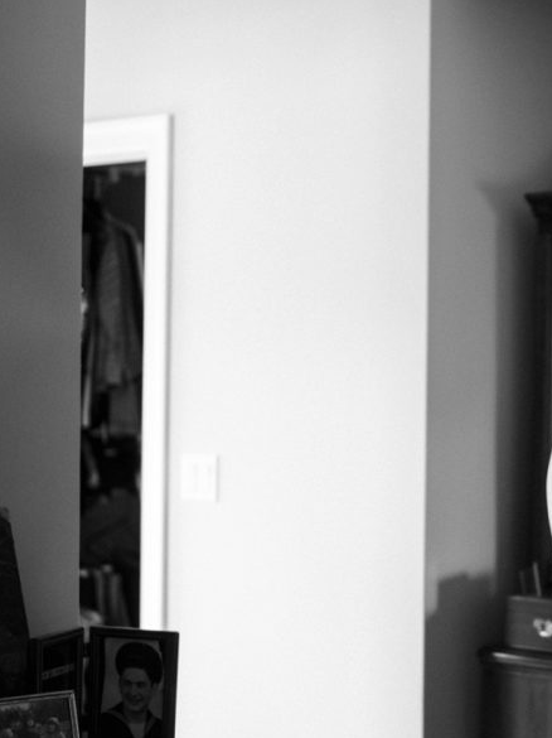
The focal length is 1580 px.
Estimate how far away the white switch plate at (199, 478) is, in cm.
390.8
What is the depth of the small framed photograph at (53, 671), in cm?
250.4
